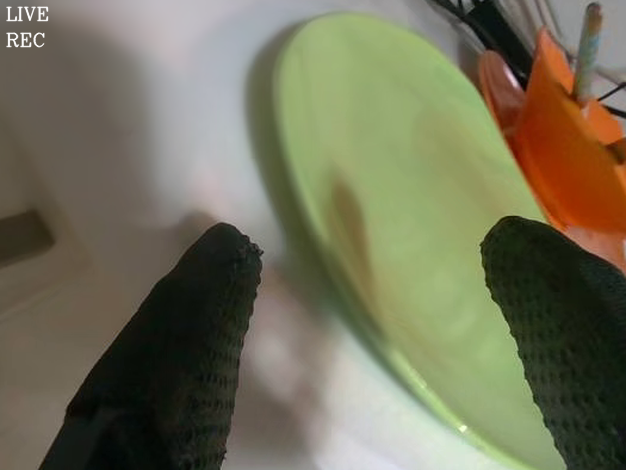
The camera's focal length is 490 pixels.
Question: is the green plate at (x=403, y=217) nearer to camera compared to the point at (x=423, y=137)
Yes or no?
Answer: Yes

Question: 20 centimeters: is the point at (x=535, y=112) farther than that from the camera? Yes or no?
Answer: Yes

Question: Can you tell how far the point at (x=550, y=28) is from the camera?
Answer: Roughly 52.3 centimeters

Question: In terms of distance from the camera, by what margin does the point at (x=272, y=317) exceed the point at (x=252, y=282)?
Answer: Roughly 4.2 centimeters

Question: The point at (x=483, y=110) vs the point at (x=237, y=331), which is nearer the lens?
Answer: The point at (x=237, y=331)

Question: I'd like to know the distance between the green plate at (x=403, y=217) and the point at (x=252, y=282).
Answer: Roughly 10.6 centimeters

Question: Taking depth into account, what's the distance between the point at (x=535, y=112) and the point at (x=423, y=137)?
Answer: Roughly 14.7 centimeters

